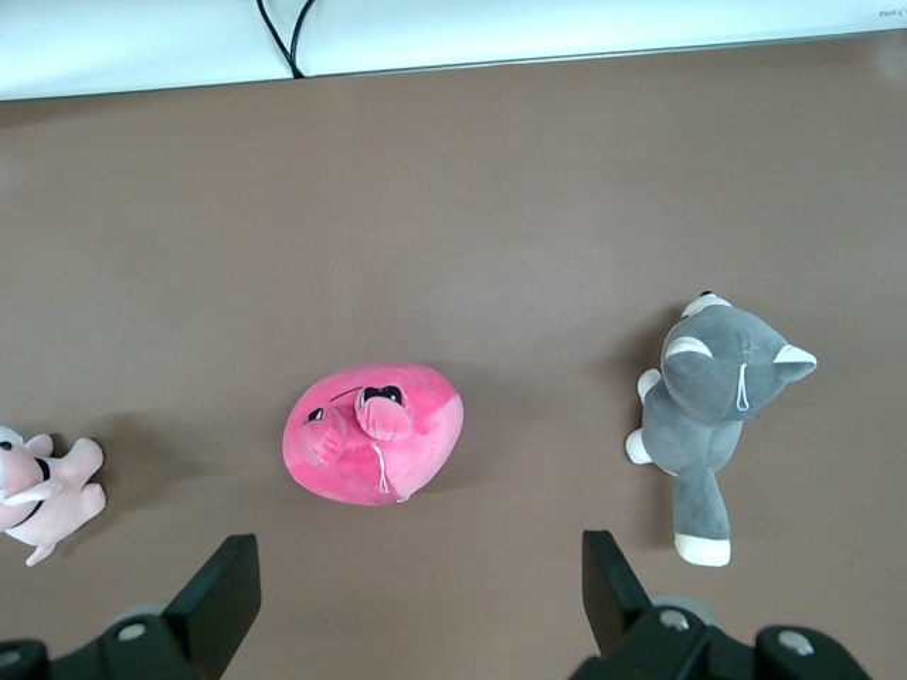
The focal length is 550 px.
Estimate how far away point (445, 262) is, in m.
0.654
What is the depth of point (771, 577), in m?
0.654
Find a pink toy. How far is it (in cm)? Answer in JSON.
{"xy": [373, 431], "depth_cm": 47.6}
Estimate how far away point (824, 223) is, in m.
0.650
